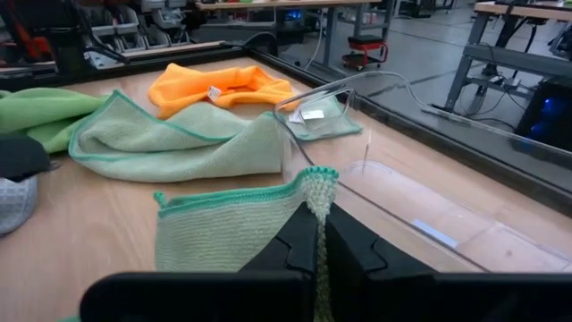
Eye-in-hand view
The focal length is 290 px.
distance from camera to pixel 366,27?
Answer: Approximately 11.7 ft.
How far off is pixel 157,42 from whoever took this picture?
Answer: Approximately 7.0 ft.
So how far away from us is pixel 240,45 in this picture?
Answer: Approximately 2.3 ft.
